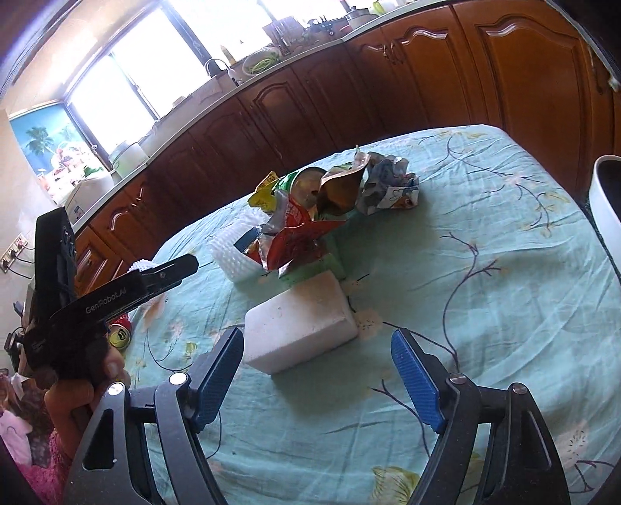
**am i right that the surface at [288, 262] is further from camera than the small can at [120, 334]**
No.

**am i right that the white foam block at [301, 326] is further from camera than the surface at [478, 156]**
No.

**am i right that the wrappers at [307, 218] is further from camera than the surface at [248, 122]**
No.

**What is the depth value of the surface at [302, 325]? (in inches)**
I'd estimate 5.9 inches.

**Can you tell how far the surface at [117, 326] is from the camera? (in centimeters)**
Estimated at 32.4 centimeters.

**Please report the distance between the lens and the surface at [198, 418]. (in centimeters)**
Its depth is about 6.1 centimeters.

